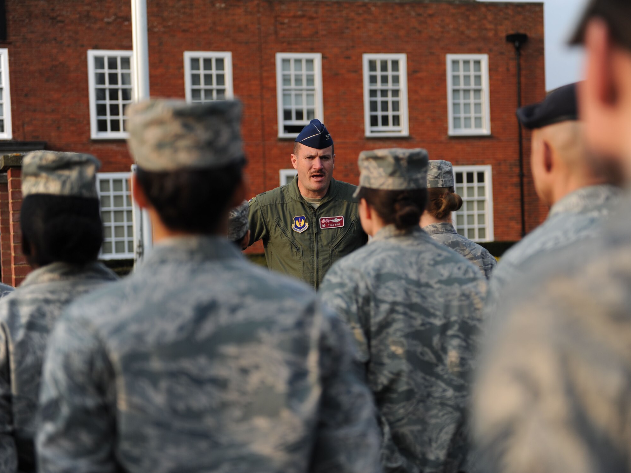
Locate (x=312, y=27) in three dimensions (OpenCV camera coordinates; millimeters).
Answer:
(-87, -6353, 21719)

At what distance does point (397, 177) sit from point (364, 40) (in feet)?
65.5

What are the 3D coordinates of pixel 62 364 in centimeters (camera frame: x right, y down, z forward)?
(-55, 28, 156)

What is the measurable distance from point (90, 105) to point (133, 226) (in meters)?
3.72

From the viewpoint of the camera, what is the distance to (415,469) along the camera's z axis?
2935 mm

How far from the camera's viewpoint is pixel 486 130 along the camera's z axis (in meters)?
23.2

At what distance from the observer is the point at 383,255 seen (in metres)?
2.98

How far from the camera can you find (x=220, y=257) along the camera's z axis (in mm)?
1722

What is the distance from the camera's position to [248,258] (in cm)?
1936

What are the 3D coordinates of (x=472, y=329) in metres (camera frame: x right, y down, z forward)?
(0.66, 0.39, 3.00)

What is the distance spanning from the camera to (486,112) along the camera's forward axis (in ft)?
76.3

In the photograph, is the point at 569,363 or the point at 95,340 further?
the point at 95,340

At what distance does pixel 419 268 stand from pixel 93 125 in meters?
19.3

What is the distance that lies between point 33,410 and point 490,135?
22.1m

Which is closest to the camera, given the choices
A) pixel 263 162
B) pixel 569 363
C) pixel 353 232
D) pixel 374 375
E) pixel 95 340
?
pixel 569 363

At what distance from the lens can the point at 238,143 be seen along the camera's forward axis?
70.5 inches

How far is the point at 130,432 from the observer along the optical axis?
1.56 meters

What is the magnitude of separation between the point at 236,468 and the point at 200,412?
15cm

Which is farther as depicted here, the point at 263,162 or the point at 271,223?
the point at 263,162

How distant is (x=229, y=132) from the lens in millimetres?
1753

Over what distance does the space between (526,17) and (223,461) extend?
2413cm

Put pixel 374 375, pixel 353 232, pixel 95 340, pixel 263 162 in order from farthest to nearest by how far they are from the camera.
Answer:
pixel 263 162, pixel 353 232, pixel 374 375, pixel 95 340
